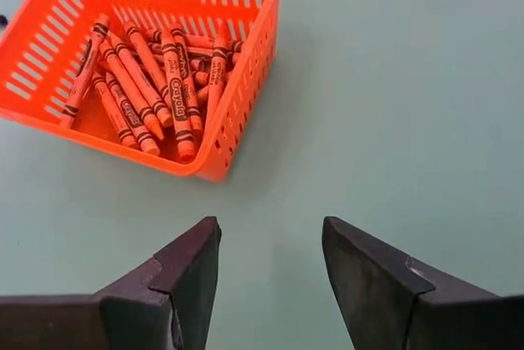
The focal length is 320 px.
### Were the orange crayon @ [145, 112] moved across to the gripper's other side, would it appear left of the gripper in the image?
no

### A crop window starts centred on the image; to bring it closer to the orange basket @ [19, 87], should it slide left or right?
left

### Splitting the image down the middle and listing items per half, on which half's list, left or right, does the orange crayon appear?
left

